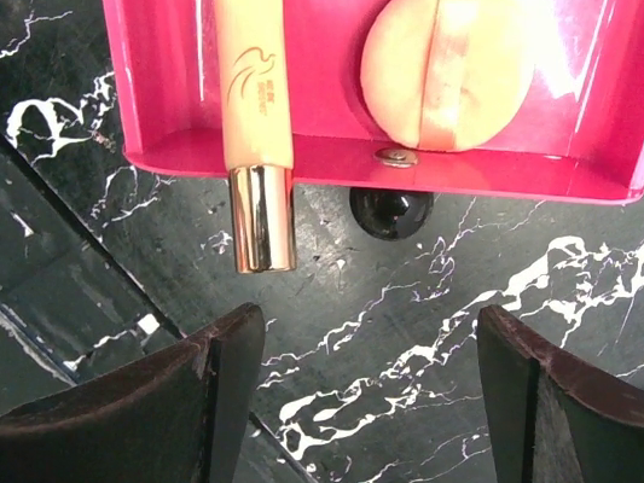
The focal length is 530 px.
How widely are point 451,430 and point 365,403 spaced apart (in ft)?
0.19

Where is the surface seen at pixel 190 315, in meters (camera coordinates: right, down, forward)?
(-0.071, 0.041, 0.298)

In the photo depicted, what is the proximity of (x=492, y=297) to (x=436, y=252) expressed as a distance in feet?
0.14

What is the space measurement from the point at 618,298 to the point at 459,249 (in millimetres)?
100

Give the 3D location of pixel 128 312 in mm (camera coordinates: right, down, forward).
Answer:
(-104, 39, 301)

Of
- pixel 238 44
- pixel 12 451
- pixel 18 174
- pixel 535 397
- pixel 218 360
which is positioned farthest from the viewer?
pixel 18 174

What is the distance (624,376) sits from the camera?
11.76 inches

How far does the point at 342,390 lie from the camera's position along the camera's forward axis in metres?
0.31

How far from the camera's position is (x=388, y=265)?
0.28 metres

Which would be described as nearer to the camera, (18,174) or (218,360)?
(218,360)

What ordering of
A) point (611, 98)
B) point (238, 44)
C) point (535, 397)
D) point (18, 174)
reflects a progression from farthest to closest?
point (18, 174)
point (611, 98)
point (238, 44)
point (535, 397)

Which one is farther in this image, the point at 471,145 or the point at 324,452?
the point at 324,452

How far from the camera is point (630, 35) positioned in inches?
6.55

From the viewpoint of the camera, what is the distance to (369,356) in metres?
0.30

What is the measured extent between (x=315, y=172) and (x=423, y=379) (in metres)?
0.18

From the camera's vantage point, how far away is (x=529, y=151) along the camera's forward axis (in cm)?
19.6

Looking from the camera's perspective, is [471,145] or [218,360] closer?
[218,360]

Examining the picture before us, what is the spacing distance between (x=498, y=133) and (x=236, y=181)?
104 millimetres

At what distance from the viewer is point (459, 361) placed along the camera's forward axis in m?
0.30

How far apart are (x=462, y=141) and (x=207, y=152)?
8.8 centimetres

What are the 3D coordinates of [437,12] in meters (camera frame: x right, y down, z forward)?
(0.037, -0.072, 0.162)

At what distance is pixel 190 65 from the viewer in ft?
0.63

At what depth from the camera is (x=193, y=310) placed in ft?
0.97
